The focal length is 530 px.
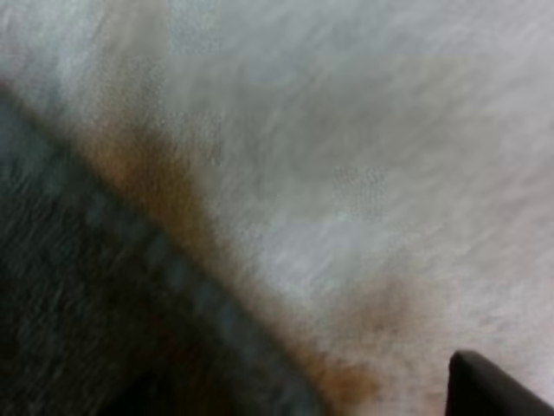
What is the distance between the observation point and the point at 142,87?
131 mm

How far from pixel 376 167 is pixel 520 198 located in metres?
0.04

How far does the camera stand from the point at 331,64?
0.449 feet

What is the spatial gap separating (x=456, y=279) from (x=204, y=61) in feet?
0.29

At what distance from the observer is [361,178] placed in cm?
14.0

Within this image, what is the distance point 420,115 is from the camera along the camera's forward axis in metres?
0.14

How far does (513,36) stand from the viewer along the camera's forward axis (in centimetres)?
14.3

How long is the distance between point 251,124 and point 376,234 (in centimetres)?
4.4

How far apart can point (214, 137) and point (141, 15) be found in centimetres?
3.4

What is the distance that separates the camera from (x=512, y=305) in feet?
0.49

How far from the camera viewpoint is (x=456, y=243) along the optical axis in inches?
5.74

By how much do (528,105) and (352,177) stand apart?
0.173ft

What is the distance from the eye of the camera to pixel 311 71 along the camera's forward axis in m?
0.14

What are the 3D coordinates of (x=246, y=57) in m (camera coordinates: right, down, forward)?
(-0.011, -0.040, 0.134)

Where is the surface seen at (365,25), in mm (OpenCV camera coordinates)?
(20, -50, 137)

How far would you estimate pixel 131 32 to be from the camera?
12.9 centimetres

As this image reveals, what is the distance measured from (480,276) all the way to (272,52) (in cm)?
8.3

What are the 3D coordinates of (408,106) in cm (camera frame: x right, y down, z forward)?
(3.2, -3.0, 14.1)
